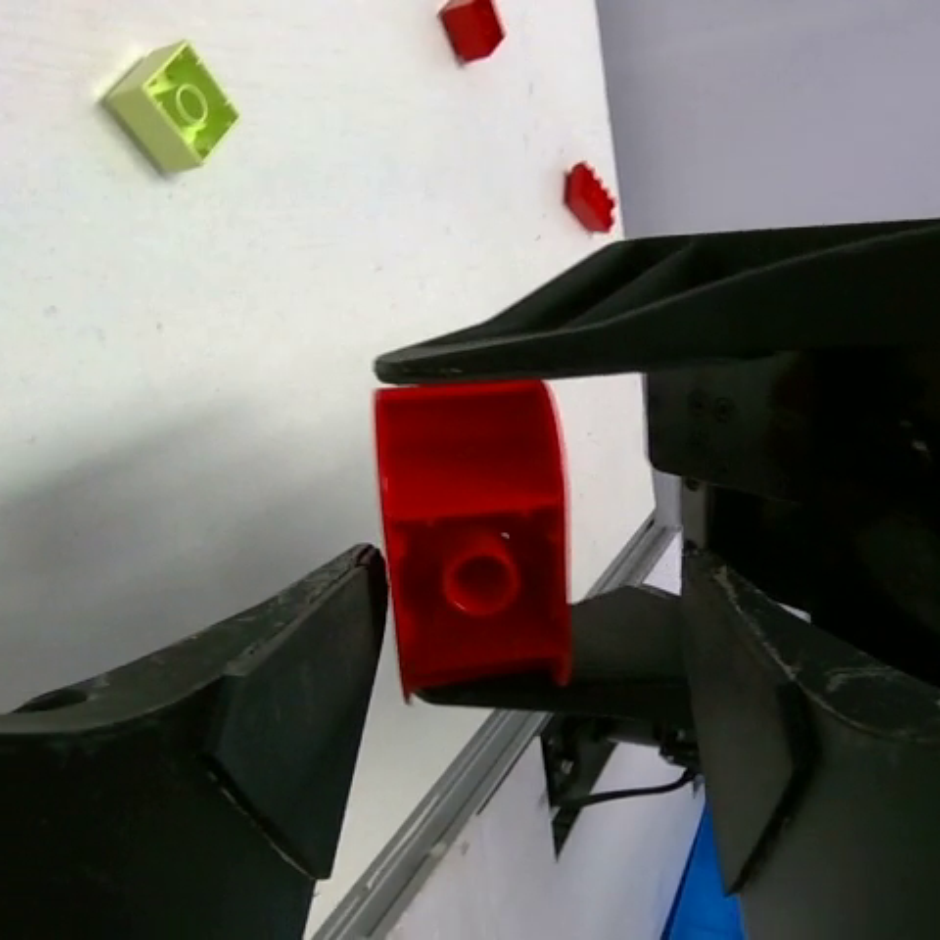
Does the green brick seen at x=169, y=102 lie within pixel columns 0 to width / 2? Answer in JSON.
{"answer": "yes"}
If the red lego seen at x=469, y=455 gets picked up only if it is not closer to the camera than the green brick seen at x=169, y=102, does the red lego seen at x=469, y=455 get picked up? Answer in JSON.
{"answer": "no"}
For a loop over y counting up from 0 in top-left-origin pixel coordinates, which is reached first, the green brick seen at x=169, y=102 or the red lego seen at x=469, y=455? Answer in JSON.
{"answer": "the green brick"}
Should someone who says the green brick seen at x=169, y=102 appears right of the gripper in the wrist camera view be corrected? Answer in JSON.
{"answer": "yes"}
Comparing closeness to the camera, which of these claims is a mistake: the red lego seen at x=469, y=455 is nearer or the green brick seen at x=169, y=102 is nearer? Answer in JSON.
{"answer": "the green brick is nearer"}
